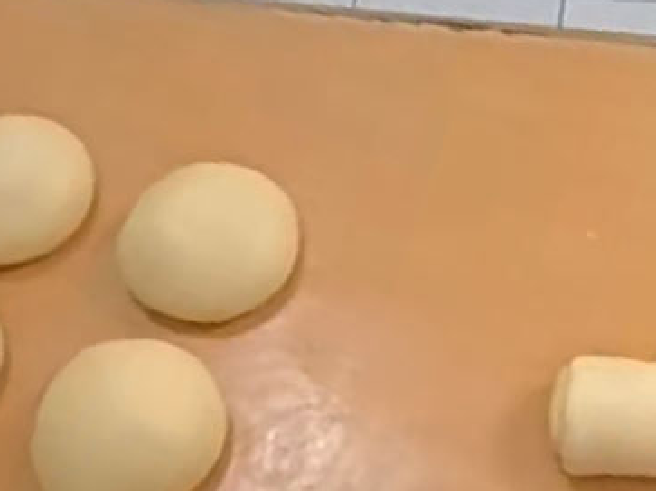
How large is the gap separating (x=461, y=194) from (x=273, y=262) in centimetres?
11.7

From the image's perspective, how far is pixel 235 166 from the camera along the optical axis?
74.0cm

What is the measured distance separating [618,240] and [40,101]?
1.190 ft

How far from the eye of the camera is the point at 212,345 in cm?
72.1

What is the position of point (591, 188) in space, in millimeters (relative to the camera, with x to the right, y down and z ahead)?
(155, -33, 729)

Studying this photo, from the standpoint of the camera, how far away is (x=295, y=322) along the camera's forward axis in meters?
0.719

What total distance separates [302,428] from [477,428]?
0.308 ft

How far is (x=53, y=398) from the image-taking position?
0.692 meters

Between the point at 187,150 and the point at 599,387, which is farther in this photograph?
the point at 187,150

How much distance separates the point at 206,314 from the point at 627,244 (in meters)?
0.243

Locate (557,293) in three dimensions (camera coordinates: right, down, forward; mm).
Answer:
(129, 27, 703)

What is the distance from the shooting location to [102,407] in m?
0.687

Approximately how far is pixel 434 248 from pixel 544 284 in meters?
0.068

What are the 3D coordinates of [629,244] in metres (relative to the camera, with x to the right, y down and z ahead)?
(0.172, 0.000, 0.709)

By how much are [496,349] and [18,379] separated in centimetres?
26.6

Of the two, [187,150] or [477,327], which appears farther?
[187,150]

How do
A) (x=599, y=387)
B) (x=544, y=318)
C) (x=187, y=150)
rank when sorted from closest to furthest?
(x=599, y=387)
(x=544, y=318)
(x=187, y=150)

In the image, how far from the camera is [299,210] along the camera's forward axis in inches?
29.56

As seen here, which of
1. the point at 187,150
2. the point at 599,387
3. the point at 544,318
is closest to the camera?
the point at 599,387

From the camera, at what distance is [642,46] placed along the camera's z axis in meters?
0.782

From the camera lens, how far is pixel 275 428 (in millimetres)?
684

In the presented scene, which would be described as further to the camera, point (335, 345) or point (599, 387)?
point (335, 345)

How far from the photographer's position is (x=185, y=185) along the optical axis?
73.9cm
